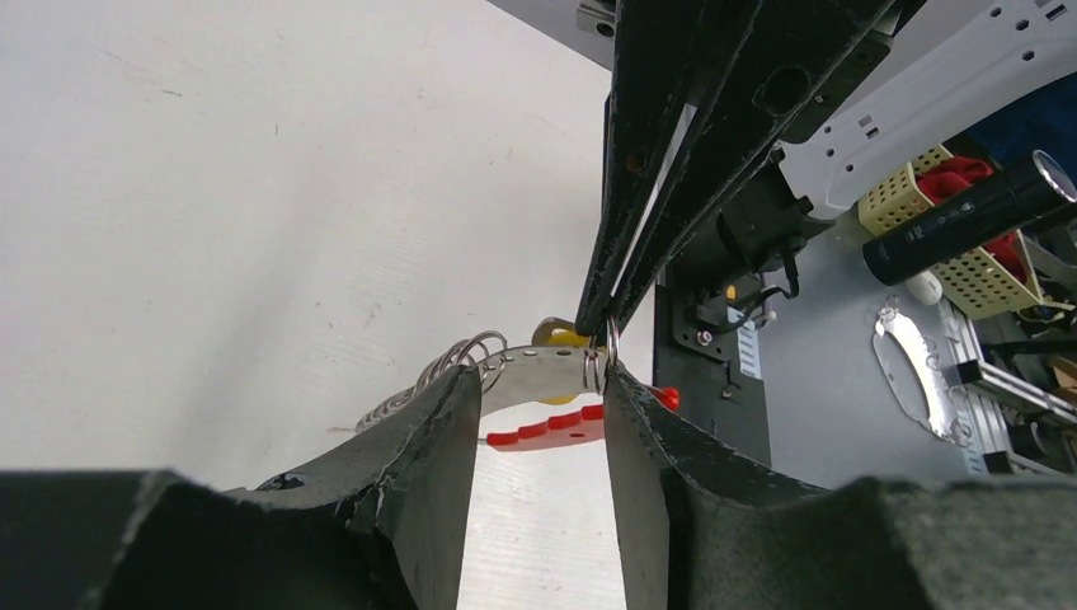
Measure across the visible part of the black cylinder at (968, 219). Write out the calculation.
Physical size ≈ 6.7 cm
Edges: (957, 194), (980, 245)
Size in the image = √((980 - 957)² + (245 - 194)²) = 56 px
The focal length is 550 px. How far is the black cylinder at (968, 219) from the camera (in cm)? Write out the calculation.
Depth = focal length · physical size / size in the image = 550 · 6.7 / 56 = 65.8 cm
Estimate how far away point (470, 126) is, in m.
0.50
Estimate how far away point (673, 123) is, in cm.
11.9
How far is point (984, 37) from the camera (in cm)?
33.4
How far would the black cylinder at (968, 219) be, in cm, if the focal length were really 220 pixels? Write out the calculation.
Depth = focal length · physical size / size in the image = 220 · 6.7 / 56 = 26.3 cm
